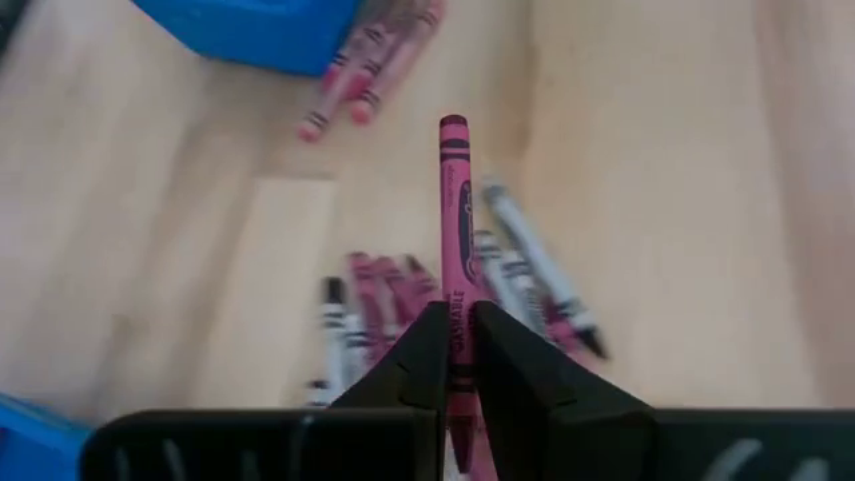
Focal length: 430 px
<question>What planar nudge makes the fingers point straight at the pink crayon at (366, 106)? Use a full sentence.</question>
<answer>Centering the claw on the pink crayon at (366, 106) means moving it 4.1 cm to the left and 4.3 cm up.</answer>
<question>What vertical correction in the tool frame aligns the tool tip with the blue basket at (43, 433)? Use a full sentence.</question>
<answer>According to the wrist camera, the blue basket at (43, 433) sits relative to the claw's center line at 7.6 cm down.</answer>
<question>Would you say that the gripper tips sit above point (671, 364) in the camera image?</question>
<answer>Yes.</answer>
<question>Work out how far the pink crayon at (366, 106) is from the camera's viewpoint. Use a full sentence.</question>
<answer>The photo places the pink crayon at (366, 106) at a depth of 22.4 cm.</answer>
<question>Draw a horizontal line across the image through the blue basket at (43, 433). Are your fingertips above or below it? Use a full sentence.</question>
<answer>The fingertips appear above the blue basket at (43, 433) in the image.</answer>
